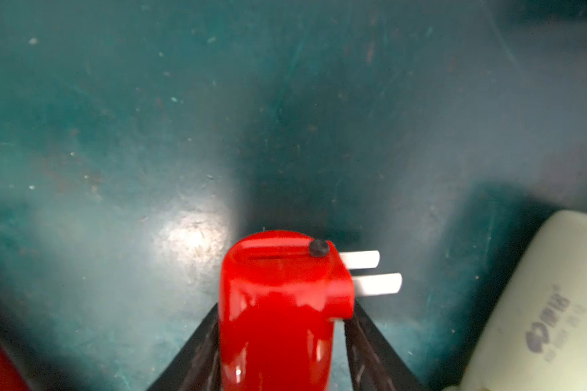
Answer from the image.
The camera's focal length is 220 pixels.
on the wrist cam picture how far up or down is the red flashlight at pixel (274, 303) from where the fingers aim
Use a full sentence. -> The up/down move of the end effector in its own frame that lines it up with the red flashlight at pixel (274, 303) is 3.1 centimeters up.
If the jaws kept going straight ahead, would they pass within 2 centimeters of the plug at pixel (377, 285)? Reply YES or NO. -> NO
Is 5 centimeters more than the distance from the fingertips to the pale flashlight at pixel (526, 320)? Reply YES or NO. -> NO
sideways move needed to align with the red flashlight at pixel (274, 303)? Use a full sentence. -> The horizontal offset in the image from the tool tip to the red flashlight at pixel (274, 303) is 0.3 centimeters left.
